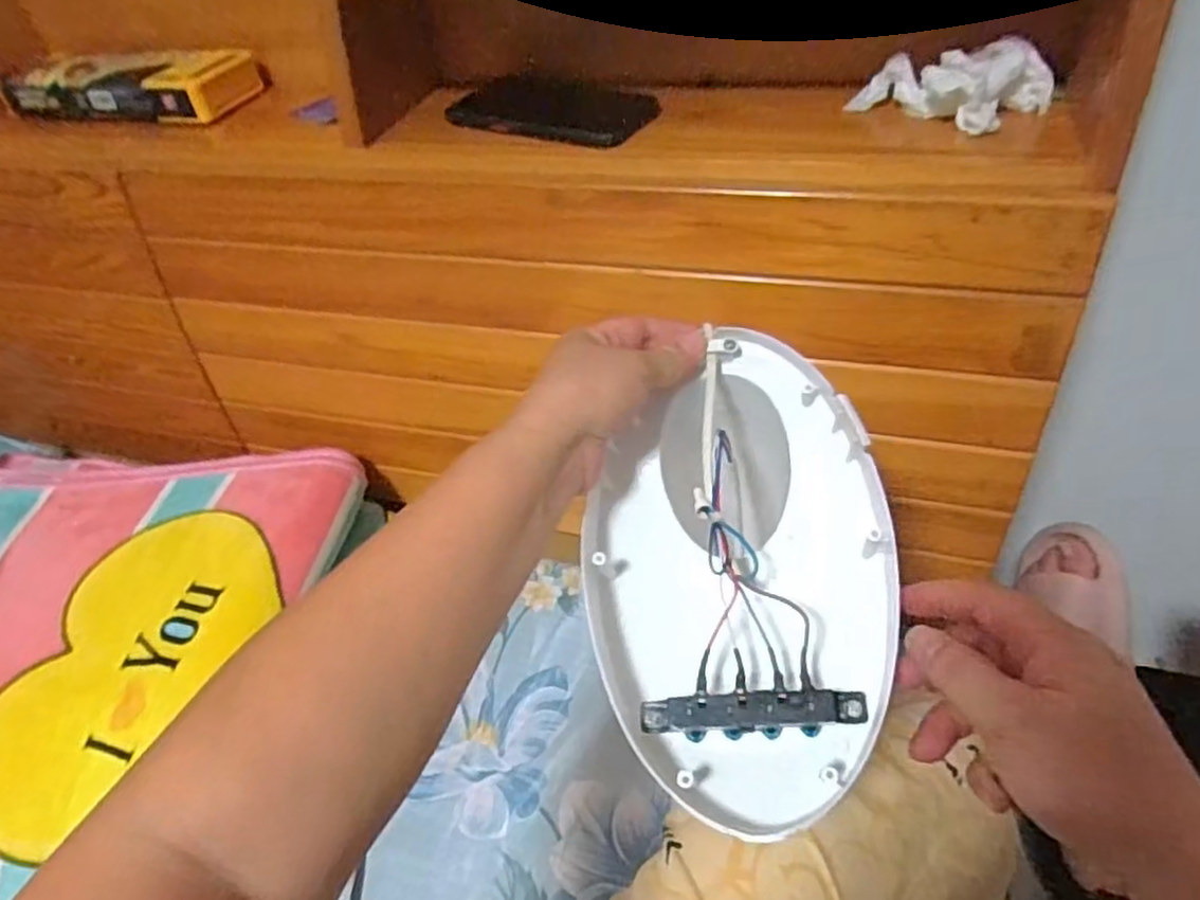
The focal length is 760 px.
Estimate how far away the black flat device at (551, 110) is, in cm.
60.3
